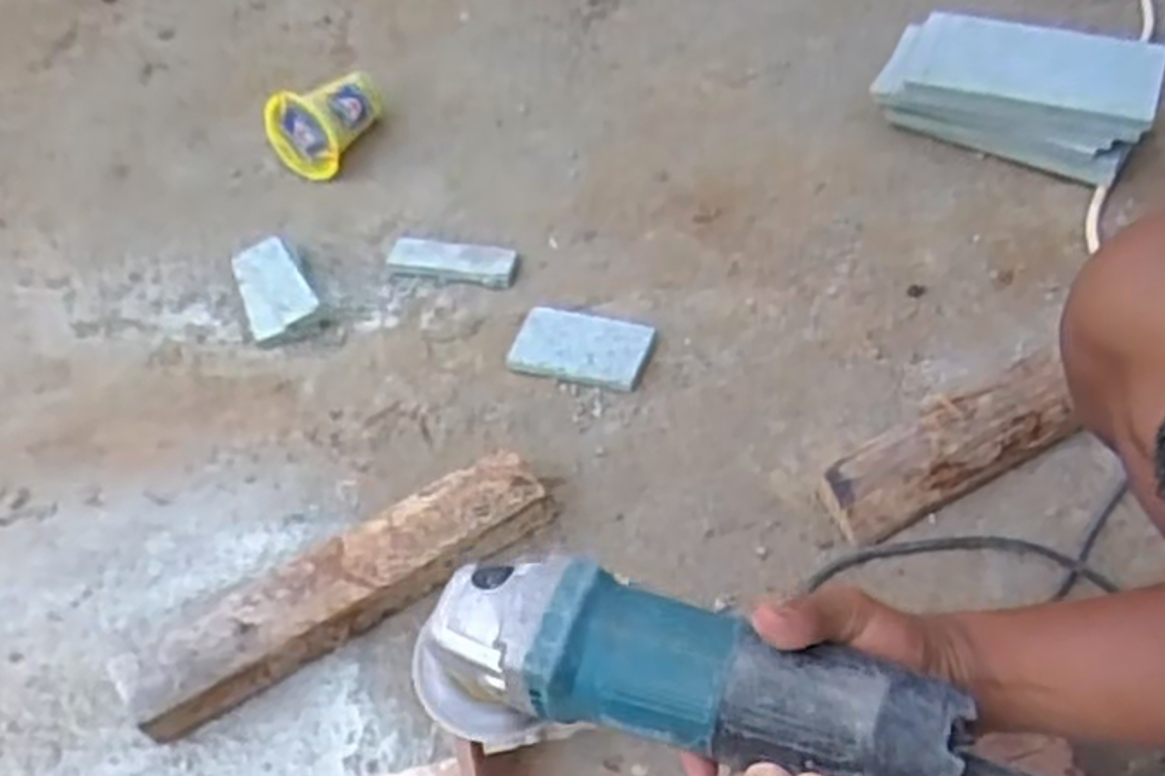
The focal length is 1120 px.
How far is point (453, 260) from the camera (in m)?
0.89
